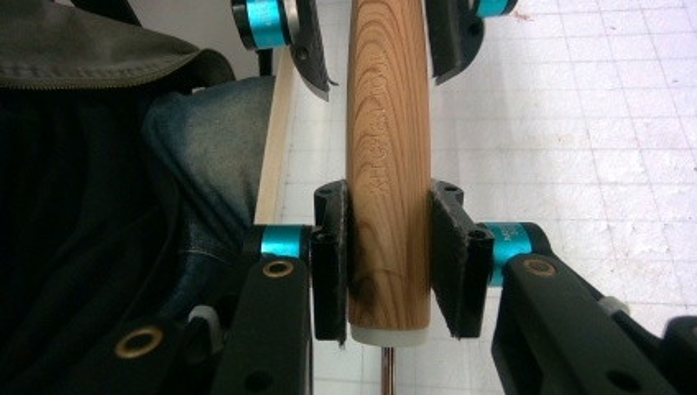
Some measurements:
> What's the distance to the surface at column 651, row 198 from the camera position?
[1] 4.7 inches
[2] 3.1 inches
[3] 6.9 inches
3
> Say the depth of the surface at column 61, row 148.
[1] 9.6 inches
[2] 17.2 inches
1
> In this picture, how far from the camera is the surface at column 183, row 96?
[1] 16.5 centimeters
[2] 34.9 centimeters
2
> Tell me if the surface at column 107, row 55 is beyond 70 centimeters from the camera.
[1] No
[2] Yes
1
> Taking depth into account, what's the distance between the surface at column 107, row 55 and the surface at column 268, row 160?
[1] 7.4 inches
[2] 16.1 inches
1
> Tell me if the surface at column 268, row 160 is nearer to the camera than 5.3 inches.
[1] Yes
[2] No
2
